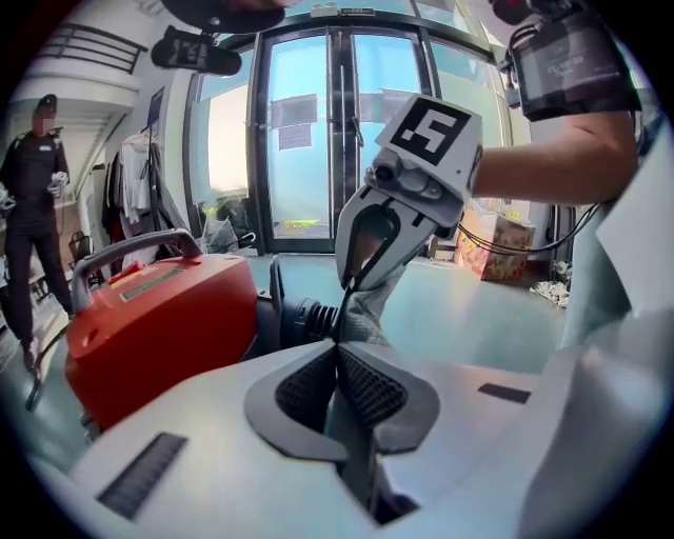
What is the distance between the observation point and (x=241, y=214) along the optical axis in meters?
1.57

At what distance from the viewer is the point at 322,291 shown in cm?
100.5

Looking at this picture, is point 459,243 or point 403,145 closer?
point 403,145

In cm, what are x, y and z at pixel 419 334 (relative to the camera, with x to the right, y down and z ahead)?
(38.6, 30.7, 65.9)

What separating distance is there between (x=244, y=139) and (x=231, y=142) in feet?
0.56

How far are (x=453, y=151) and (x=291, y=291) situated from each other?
1028 mm

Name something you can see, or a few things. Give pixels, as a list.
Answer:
- bag (364,317)

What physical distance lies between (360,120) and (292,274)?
1.37m

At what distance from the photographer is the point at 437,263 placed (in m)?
1.30

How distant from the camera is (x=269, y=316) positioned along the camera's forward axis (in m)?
0.14

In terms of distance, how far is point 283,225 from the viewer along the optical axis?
145.8 cm

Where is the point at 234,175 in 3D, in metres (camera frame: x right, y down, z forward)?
(-1.009, -0.922, 1.298)

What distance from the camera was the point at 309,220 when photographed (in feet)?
4.62

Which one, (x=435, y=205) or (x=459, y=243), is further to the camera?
(x=459, y=243)

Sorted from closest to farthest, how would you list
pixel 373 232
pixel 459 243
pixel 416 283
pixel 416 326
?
pixel 373 232 → pixel 416 326 → pixel 416 283 → pixel 459 243

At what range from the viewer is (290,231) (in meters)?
1.47

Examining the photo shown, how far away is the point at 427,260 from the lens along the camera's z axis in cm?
134.8

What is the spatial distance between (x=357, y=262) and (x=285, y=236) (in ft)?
4.78
